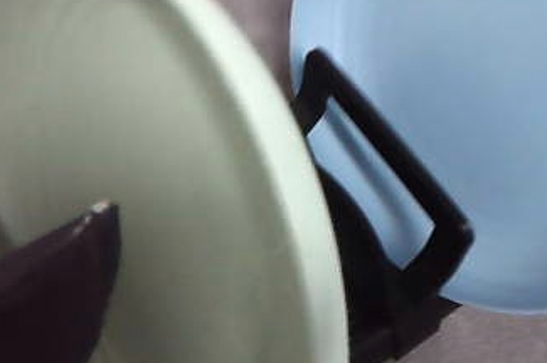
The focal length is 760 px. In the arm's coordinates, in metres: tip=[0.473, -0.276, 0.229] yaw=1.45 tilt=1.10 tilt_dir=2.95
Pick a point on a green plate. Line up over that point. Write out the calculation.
Green plate: at (142, 190)
Spot straight below the gripper: (352, 344)
Gap right in the image ~ -0.061 m
Gap up in the image ~ 0.060 m
Image right, in the arm's axes = (cos(yaw), sin(yaw)) = (cos(1.45), sin(1.45)) = (0.121, 0.993)
Image up, in the arm's axes = (-sin(yaw), cos(yaw)) = (-0.993, 0.121)
Move = gap right * image right + gap up * image up = -0.061 * (0.121, 0.993) + 0.060 * (-0.993, 0.121) = (-0.067, -0.053) m
New position = tip + move = (0.473, -0.276) + (-0.067, -0.053) = (0.406, -0.329) m
Distance to move = sqrt((-0.067)**2 + (-0.053)**2) = 0.085 m
Lined up before the move (within 0.02 m)? 0.085 >= 0.02, so no
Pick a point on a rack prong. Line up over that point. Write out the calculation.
Rack prong: at (408, 163)
Spot straight below the gripper: (352, 344)
Gap right in the image ~ 0.028 m
Gap up in the image ~ 0.109 m
Image right, in the arm's axes = (cos(yaw), sin(yaw)) = (cos(1.45), sin(1.45)) = (0.121, 0.993)
Image up, in the arm's axes = (-sin(yaw), cos(yaw)) = (-0.993, 0.121)
Move = gap right * image right + gap up * image up = 0.028 * (0.121, 0.993) + 0.109 * (-0.993, 0.121) = (-0.105, 0.041) m
New position = tip + move = (0.473, -0.276) + (-0.105, 0.041) = (0.368, -0.235) m
Distance to move = sqrt((-0.105)**2 + 0.041**2) = 0.113 m
Lined up before the move (within 0.02 m)? 0.113 >= 0.02, so no
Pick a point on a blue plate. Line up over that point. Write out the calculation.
Blue plate: at (520, 54)
Spot straight below the gripper: (352, 344)
Gap right in the image ~ 0.071 m
Gap up in the image ~ 0.147 m
Image right, in the arm's axes = (cos(yaw), sin(yaw)) = (cos(1.45), sin(1.45)) = (0.121, 0.993)
Image up, in the arm's axes = (-sin(yaw), cos(yaw)) = (-0.993, 0.121)
Move = gap right * image right + gap up * image up = 0.071 * (0.121, 0.993) + 0.147 * (-0.993, 0.121) = (-0.137, 0.088) m
New position = tip + move = (0.473, -0.276) + (-0.137, 0.088) = (0.336, -0.188) m
Distance to move = sqrt((-0.137)**2 + 0.088**2) = 0.163 m
Lined up before the move (within 0.02 m)? 0.163 >= 0.02, so no
